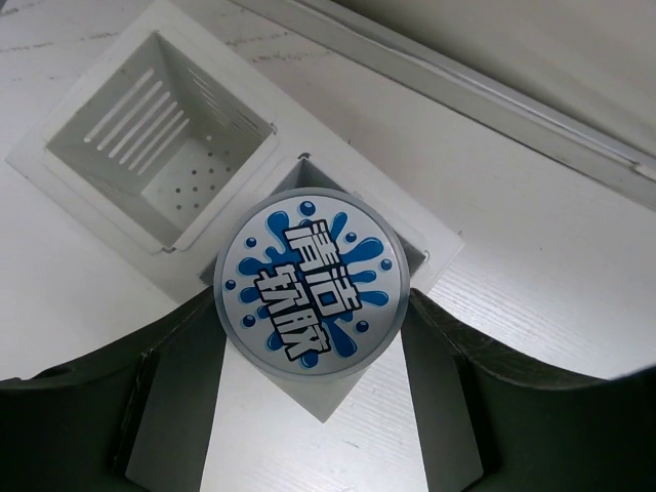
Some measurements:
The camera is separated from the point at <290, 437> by 30.4 centimetres.
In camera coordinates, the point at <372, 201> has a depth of 18.8 centimetres.
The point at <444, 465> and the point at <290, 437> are 23.6 centimetres apart.
